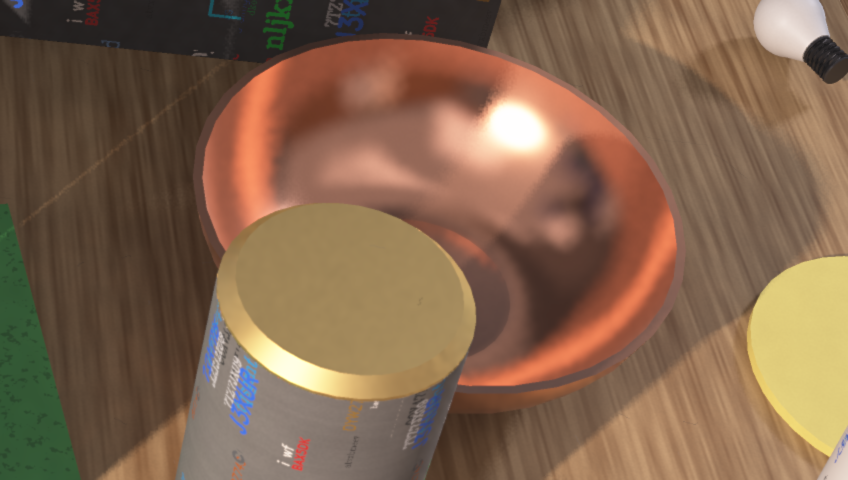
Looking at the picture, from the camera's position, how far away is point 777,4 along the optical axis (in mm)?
801

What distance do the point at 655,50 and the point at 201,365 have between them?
1.090 feet

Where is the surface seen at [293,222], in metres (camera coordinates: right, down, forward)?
(-0.033, -0.004, 0.522)

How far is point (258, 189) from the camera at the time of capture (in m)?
0.68

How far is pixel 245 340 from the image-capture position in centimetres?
49.6

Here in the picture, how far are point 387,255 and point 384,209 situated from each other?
0.18 m

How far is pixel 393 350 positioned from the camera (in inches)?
19.66

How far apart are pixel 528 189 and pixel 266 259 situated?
213 millimetres

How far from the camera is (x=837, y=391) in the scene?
2.260 feet

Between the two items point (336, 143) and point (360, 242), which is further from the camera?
point (336, 143)

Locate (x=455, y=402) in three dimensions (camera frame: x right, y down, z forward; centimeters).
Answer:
(0.9, 4.8, 60.3)

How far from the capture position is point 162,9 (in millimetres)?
726

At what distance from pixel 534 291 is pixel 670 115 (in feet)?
0.40

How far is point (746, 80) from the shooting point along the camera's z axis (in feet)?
2.63

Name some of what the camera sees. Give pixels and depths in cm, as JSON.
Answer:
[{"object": "bowl", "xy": [473, 183], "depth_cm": 71.3}]

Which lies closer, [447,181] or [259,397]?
[259,397]

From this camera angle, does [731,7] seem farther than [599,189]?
Yes

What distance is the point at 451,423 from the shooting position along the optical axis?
64.9 centimetres
